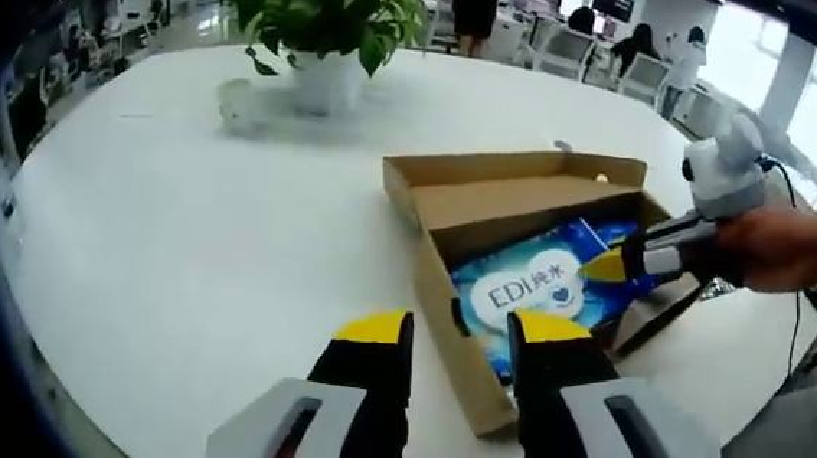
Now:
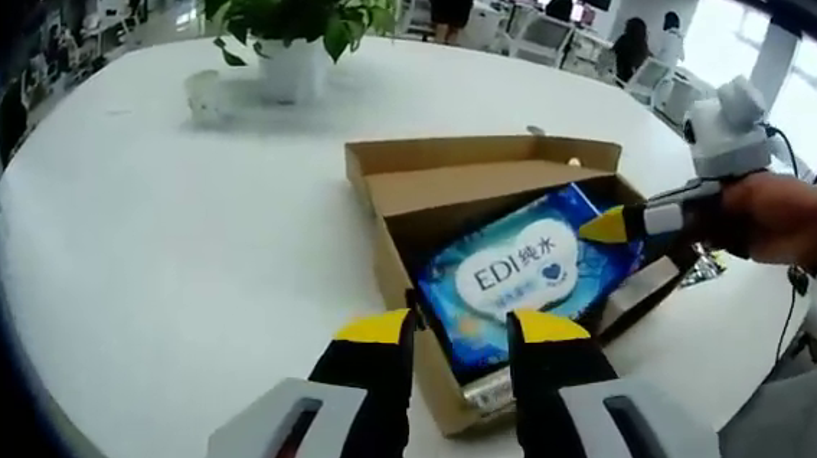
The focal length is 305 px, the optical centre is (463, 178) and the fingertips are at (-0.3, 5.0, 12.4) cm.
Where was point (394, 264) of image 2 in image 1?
[439, 275]
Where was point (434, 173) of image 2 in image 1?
[475, 187]
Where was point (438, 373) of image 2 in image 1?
[480, 376]
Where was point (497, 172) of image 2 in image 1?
[532, 187]
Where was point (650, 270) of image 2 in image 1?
[670, 285]
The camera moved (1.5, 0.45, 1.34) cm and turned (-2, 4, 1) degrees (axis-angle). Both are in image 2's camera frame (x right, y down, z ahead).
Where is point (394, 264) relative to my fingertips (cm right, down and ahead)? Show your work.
In image 1: (439, 275)
Lens distortion: too large to triangulate
Depth by eye ≈ 19.1 cm
Right of the camera ≈ -4.6 cm
Down from the camera ≈ 5.6 cm
From the fingertips = (right, down, depth) - fingertips = (-4.6, 5.6, 19.1) - (-0.3, 5.0, 12.4) = (-4.3, 0.6, 6.7) cm
Between the fingers? no
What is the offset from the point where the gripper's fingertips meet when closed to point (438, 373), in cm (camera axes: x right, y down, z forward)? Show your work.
In image 1: (480, 376)
Lens distortion: too large to triangulate
Depth by eye ≈ 14.5 cm
Right of the camera ≈ -1.4 cm
Down from the camera ≈ 10.9 cm
From the fingertips = (right, down, depth) - fingertips = (-1.4, 10.9, 14.5) - (-0.3, 5.0, 12.4) = (-1.1, 5.9, 2.1) cm
Between the fingers? no
